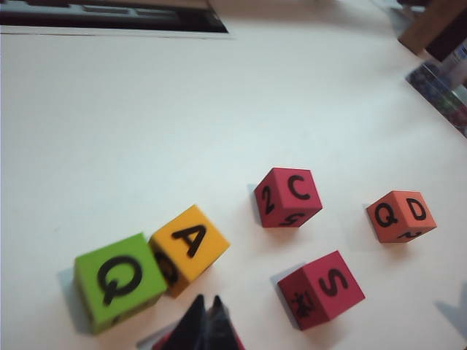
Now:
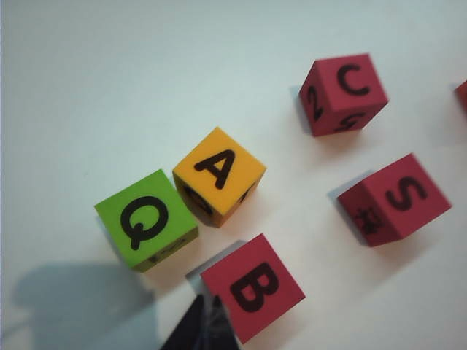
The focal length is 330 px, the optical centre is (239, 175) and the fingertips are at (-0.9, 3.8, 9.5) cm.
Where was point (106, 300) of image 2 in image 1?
out of view
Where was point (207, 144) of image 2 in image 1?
[184, 217]
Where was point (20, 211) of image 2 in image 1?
out of view
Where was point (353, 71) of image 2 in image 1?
[299, 180]
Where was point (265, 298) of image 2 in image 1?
out of view
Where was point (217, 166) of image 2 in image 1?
[190, 237]
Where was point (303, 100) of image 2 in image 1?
[258, 197]
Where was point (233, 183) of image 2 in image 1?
[202, 254]
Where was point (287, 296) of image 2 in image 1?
out of view
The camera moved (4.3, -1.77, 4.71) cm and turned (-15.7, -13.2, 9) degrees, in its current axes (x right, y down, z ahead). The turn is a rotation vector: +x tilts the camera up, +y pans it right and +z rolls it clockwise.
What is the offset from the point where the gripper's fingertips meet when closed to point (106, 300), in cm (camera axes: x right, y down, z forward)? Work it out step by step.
Same point in image 1: out of view, so can't triangulate
Depth: about 25.2 cm
Right of the camera = (x - centre x) * depth / focal length = (106 - 239) * 25.2 / 330 = -10.2 cm
Down from the camera = (y - centre y) * depth / focal length = (300 - 175) * 25.2 / 330 = 9.5 cm
Offset = (right, down, depth) - fingertips = (-10.2, 9.5, 25.2) - (-0.9, 3.8, 9.5) = (-9.3, 5.7, 15.7) cm
Between the fingers? no
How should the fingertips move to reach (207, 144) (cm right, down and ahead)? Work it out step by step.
Same point in image 1: (184, 217)
Lens distortion: small
Corrected for the turn = (184, 217) rotated by (15.7, 13.2, -9) degrees = (261, 128)
Parallax in x = 261 - 207 = 54 px
Pixels from centre = 261 - 239 = 22 px
Depth = (focal length * move right - pixels from centre * move ahead) / parallax = (330 * 4.3 - 22 * 4.71) / 54 = (1419 - 103.62) / 54 = 1315.38 / 54 = 24.4 cm
Right of the camera = (x - centre x) * depth / focal length = (207 - 239) * 24.4 / 330 = -2.4 cm
Down from the camera = (y - centre y) * depth / focal length = (144 - 175) * 24.4 / 330 = -2.3 cm
Offset = (right, down, depth) - fingertips = (-2.4, -2.3, 24.4) - (-0.9, 3.8, 9.5) = (-1.5, -6.1, 14.9) cm
Between the fingers? no
